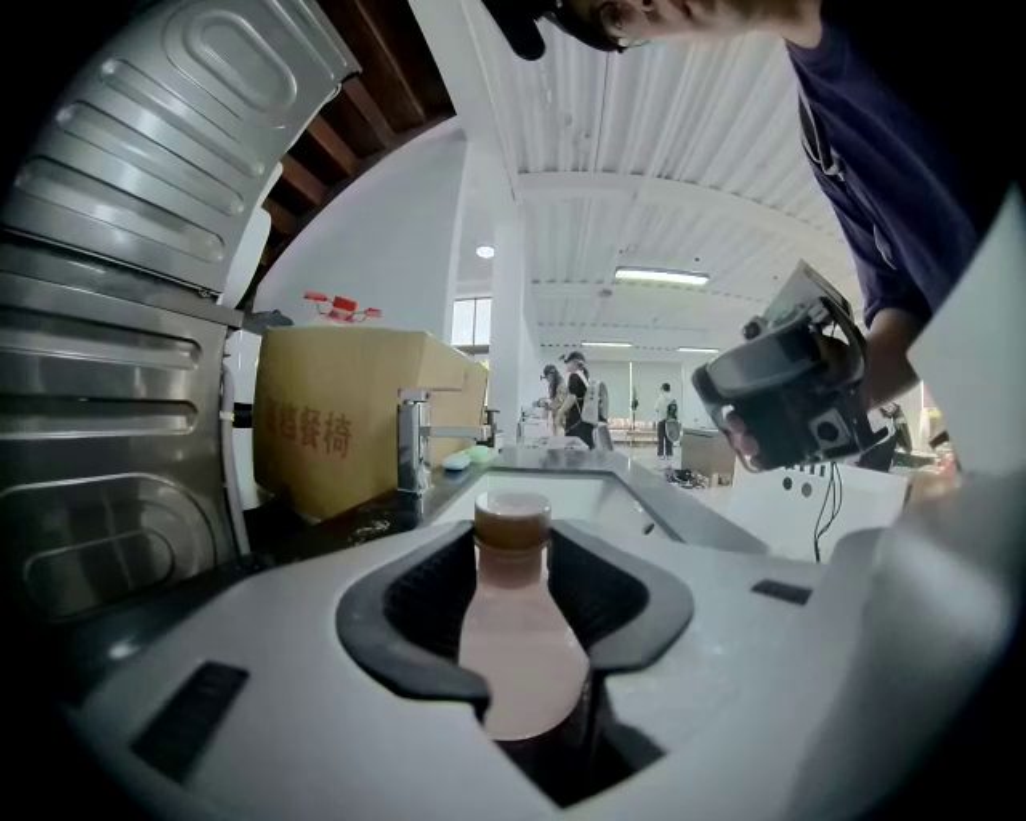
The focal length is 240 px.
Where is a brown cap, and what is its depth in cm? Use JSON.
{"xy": [507, 520], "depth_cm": 9.7}
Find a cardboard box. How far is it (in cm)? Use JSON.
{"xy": [329, 385], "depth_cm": 43.6}
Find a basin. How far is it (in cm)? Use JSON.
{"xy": [618, 509], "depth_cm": 37.4}
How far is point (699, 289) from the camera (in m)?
2.989
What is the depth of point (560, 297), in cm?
357.4
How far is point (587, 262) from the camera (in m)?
2.775
